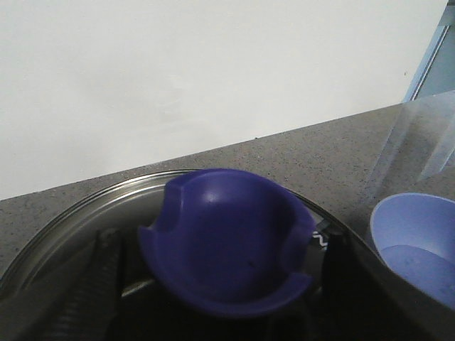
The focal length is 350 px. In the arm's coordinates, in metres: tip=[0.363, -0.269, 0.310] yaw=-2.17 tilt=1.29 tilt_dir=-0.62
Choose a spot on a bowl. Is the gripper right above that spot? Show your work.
Bowl: pixel (226, 241)
Spot straight below the gripper: (226, 258)
Gap right in the picture ≈ 0.000 m
Gap up in the picture ≈ 0.007 m
Picture right, in the arm's axes = (cos(yaw), sin(yaw)) = (cos(-2.17), sin(-2.17)) = (-0.564, -0.826)
Picture up, in the arm's axes = (-sin(yaw), cos(yaw)) = (0.826, -0.564)
Move = gap right · picture right + gap up · picture up = 0.000 · (-0.564, -0.826) + 0.007 · (0.826, -0.564) = (0.006, -0.004) m
Goal = tip + move = (0.363, -0.269) + (0.006, -0.004) = (0.369, -0.273) m
Distance to move = √(0.006² + (-0.004)²) = 0.007 m
Lined up (within 0.02 m)? 0.007 < 0.02, so yes
